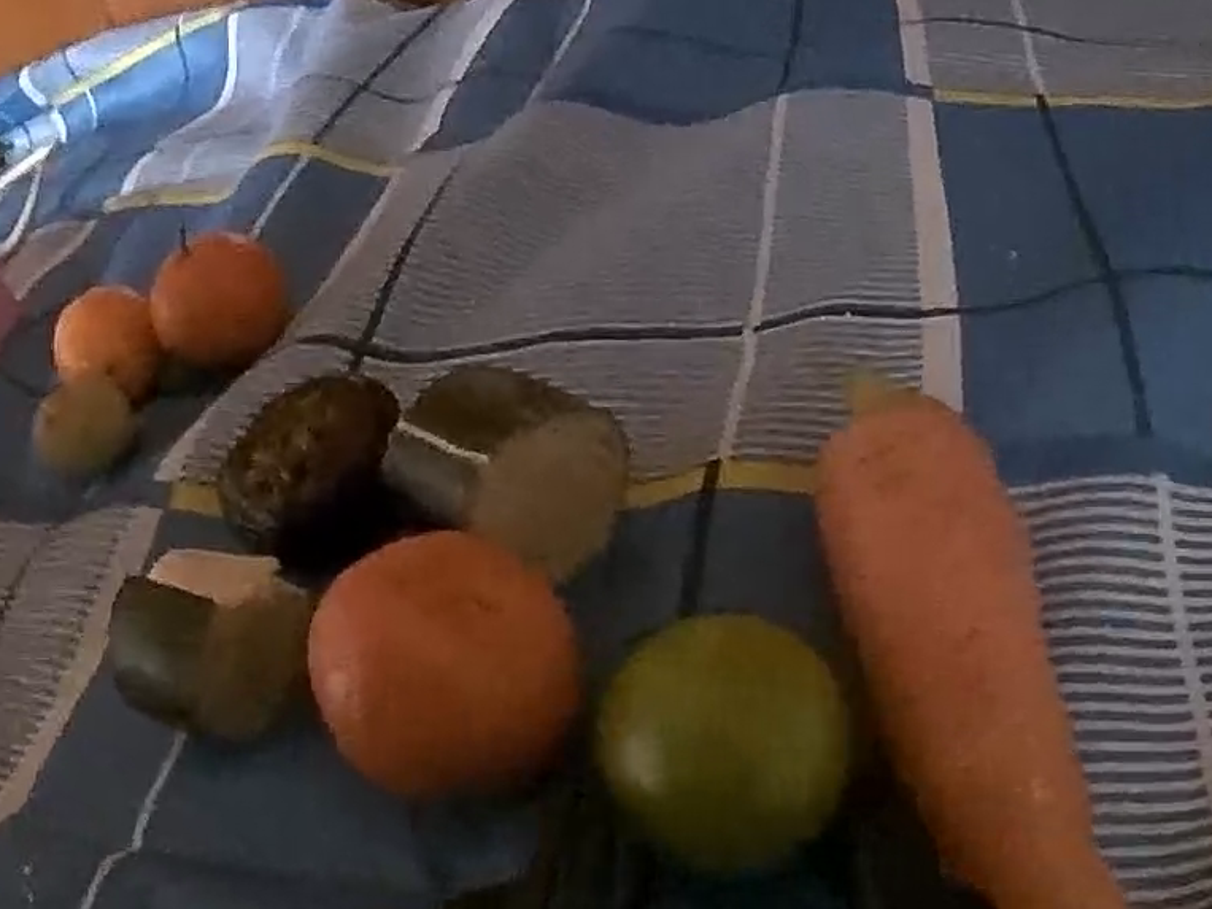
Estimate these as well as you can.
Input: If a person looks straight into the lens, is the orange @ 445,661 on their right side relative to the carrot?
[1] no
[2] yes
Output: 2
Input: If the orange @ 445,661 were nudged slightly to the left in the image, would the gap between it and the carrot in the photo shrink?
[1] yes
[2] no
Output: 2
